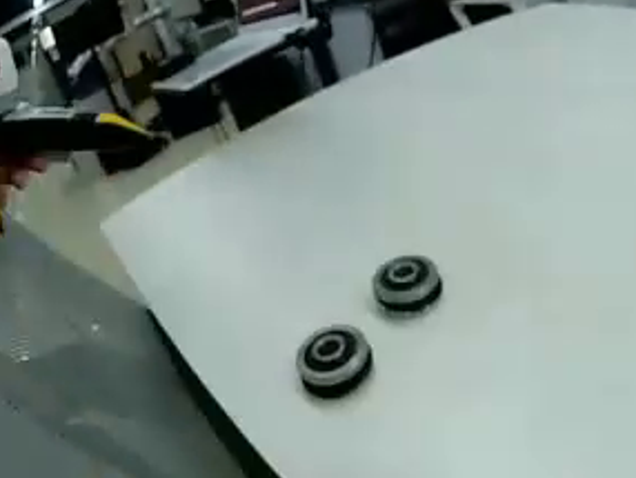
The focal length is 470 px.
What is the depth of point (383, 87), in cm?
65.6
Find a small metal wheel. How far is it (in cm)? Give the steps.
Location: (332, 359)
Endpoints: (301, 377), (367, 344)
Span in the image = sqrt((367 - 301)^2 + (377 - 344)^2) = 74 px
True span: about 4.0 cm
Distance = focal length * true span / span in the image = 470 * 4.0 / 74 = 25.4 cm
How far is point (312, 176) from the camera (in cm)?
47.1
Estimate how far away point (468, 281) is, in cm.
30.1
